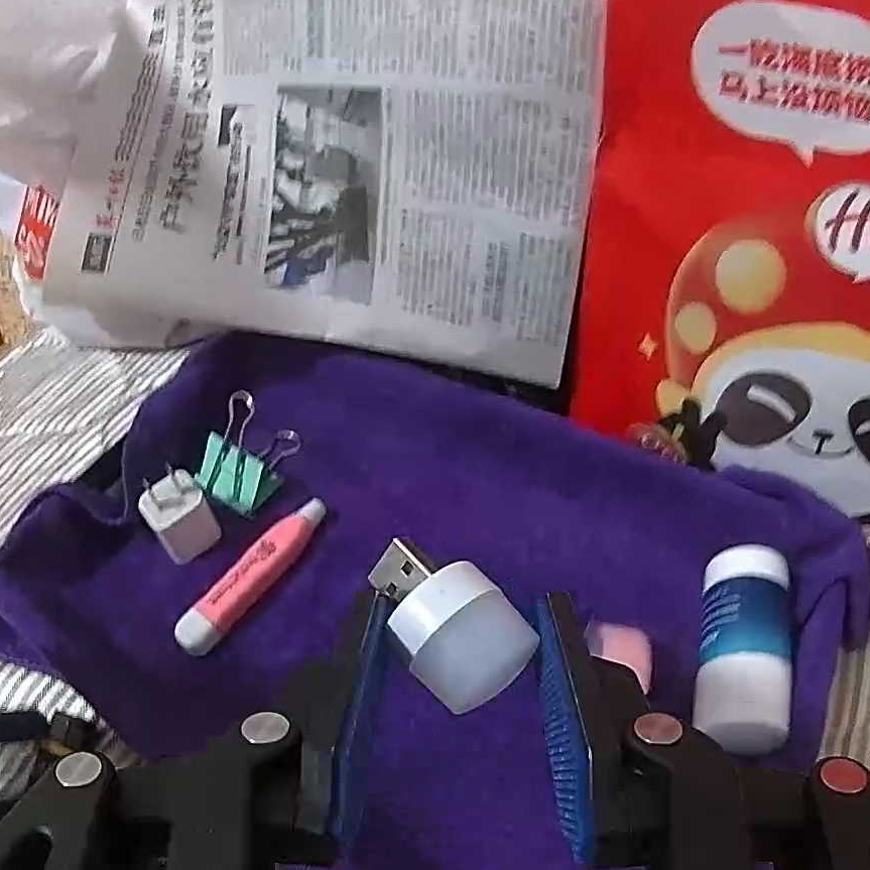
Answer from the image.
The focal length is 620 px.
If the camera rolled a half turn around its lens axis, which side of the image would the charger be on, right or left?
right
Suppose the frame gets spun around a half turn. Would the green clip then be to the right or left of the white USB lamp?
right
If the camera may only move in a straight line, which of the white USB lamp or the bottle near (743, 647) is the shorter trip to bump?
the white USB lamp
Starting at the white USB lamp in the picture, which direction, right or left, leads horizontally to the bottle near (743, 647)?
right
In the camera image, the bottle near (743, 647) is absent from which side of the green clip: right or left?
left
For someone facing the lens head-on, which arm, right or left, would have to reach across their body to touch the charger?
left
